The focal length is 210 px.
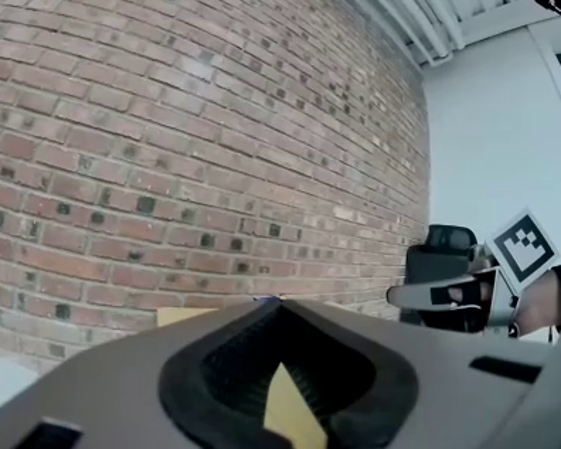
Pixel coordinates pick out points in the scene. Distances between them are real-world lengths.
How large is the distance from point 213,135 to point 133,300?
19.11 inches

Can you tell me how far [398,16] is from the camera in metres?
0.957

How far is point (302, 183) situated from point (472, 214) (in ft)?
4.464

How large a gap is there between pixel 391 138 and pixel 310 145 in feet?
2.171

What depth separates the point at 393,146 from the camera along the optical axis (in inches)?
43.00

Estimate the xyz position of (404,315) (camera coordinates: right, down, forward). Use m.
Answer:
(0.758, 0.575, 1.185)

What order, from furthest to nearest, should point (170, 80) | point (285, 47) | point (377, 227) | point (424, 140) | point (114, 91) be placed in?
point (424, 140)
point (377, 227)
point (285, 47)
point (170, 80)
point (114, 91)

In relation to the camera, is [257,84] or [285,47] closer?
[257,84]

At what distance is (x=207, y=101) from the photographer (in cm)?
52.7

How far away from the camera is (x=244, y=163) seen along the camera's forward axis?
0.606 metres

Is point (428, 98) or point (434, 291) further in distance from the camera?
point (428, 98)

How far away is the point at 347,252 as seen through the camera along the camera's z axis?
2.904 ft

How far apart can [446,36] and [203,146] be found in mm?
2114

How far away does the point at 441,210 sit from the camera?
1386 millimetres

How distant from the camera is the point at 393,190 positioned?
1.090 meters

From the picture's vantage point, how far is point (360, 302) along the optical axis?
3.153 ft

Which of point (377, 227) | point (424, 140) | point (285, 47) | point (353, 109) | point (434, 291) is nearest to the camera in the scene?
point (434, 291)

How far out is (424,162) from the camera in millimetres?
1372

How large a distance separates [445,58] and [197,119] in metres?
2.002

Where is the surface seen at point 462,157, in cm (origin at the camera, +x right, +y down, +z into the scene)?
(137.7, -46.4, 127.2)

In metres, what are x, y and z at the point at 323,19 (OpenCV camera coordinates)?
(0.223, -1.019, 0.772)

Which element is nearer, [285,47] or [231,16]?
[231,16]

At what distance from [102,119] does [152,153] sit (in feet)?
0.503
